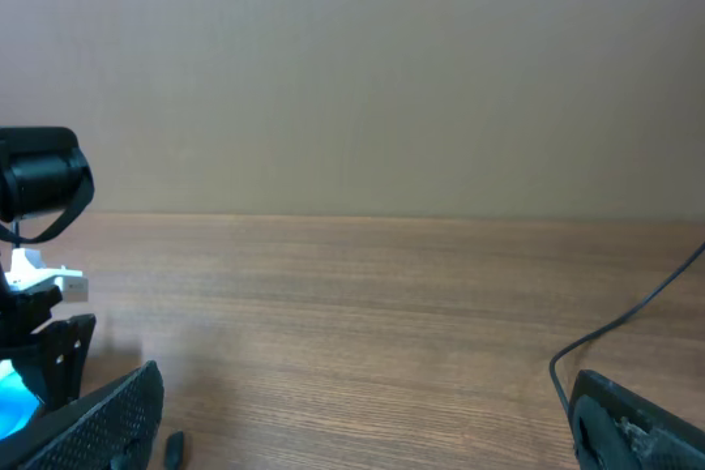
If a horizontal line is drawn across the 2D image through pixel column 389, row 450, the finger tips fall above it.
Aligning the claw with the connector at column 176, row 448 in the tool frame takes 5.3 in left and 7.4 in down.
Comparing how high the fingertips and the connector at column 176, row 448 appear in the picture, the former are higher.
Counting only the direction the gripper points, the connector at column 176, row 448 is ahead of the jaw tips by 5.2 in.
